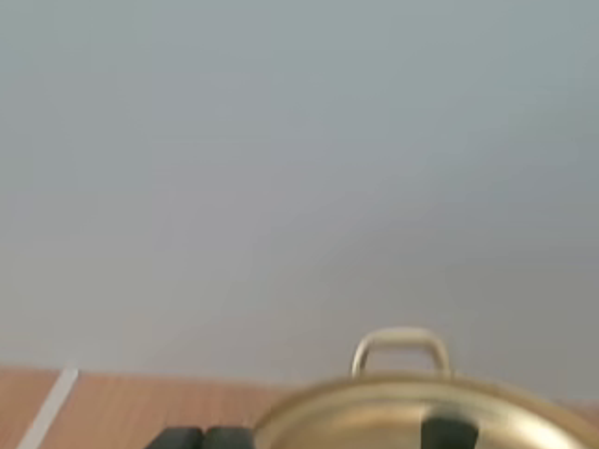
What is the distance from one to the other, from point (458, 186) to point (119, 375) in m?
0.263

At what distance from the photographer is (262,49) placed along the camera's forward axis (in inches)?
16.81

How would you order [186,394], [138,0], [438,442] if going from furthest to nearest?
[186,394]
[138,0]
[438,442]

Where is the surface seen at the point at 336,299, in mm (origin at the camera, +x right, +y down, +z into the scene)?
(24, 50, 480)

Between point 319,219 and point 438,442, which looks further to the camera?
point 319,219

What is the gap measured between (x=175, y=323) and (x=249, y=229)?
8.6cm

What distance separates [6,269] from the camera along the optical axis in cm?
47.6

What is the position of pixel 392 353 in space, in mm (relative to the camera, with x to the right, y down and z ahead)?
(63, 89, 492)

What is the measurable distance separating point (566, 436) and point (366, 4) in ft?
0.834

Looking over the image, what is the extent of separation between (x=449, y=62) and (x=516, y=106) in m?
0.049

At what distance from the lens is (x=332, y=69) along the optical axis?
43.0cm

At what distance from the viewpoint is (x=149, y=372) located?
500mm

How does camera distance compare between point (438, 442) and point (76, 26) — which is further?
point (76, 26)

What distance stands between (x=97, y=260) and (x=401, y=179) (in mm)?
204

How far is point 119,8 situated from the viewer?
0.420m

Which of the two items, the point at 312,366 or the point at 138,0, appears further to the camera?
the point at 312,366

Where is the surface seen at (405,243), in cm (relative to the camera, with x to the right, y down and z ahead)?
(6.8, 1.3, 46.7)

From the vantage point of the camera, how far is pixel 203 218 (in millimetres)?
462

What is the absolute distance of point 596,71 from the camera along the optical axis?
42.9cm

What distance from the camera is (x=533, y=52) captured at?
0.426 meters

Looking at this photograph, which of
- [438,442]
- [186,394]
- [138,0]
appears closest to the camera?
[438,442]

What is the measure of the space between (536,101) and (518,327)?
0.151 metres

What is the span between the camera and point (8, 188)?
0.456 metres
